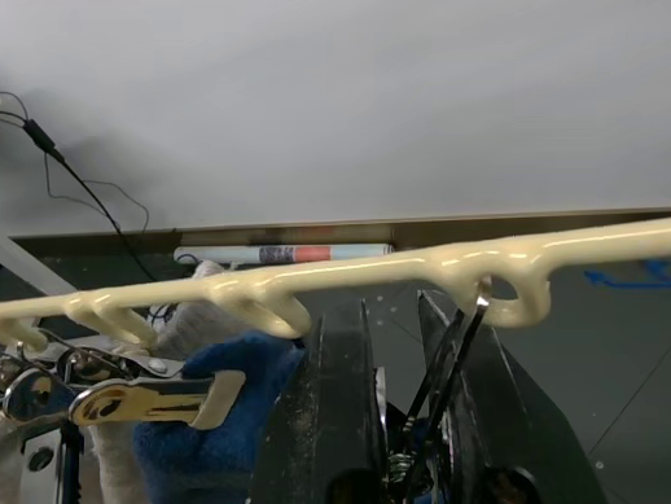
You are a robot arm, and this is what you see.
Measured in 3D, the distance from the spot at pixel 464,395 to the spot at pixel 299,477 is 2.4 cm.
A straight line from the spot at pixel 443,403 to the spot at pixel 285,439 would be 2.3 cm long.
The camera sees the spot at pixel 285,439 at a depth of 6.5 cm.
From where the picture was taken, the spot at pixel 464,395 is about 6.8 cm away.
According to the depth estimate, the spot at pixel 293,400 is 7.0 cm from the camera.
